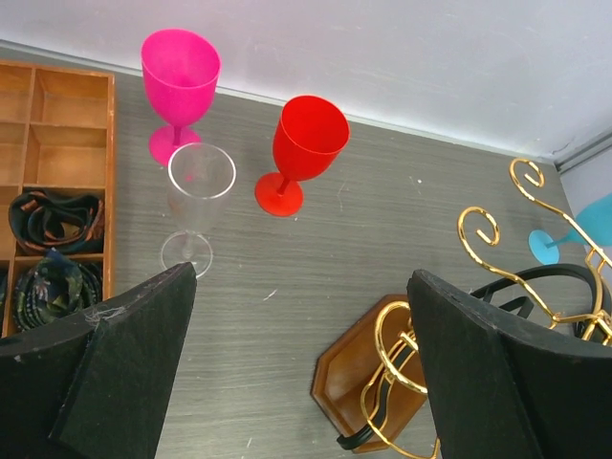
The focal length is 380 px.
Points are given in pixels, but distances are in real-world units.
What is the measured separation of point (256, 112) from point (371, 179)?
22.2 centimetres

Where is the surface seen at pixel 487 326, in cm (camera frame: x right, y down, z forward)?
(4.3, 2.3, 8.8)

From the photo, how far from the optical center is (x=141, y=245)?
469mm

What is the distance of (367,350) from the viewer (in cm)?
50.2

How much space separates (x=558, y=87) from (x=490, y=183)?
200 mm

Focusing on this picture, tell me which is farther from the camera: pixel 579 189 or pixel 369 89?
pixel 579 189

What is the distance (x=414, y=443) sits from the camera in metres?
0.49

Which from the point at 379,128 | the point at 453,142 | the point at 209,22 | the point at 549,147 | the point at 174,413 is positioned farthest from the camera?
the point at 549,147

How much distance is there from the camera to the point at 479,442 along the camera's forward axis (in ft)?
0.29

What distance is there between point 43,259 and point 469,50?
2.082 feet

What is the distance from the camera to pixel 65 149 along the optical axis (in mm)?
478

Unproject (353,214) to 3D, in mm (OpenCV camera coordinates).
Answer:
(75, -26, 600)

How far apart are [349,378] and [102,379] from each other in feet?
1.45

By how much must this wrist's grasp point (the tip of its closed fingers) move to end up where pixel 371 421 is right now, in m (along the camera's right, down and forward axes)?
(0.071, 0.183, 0.242)

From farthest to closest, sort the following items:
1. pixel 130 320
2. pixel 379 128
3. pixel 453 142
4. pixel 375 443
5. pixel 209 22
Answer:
pixel 453 142 → pixel 379 128 → pixel 209 22 → pixel 375 443 → pixel 130 320

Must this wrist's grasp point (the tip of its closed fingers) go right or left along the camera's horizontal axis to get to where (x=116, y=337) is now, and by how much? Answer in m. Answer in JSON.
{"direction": "left", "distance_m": 0.042}

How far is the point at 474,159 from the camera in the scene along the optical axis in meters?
0.76

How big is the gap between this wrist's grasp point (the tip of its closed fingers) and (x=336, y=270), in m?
0.40

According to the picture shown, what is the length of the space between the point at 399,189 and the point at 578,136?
467mm

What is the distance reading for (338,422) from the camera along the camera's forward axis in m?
0.46

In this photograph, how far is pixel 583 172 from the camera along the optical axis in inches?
32.96

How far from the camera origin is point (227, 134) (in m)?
0.58

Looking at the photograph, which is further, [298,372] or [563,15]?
[563,15]

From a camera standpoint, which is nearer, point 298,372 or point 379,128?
point 298,372

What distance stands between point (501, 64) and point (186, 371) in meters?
0.66

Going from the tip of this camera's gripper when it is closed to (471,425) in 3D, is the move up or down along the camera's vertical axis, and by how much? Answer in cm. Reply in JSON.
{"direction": "down", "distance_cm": 3.2}

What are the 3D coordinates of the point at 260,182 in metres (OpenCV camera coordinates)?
(-0.069, -0.073, 0.563)
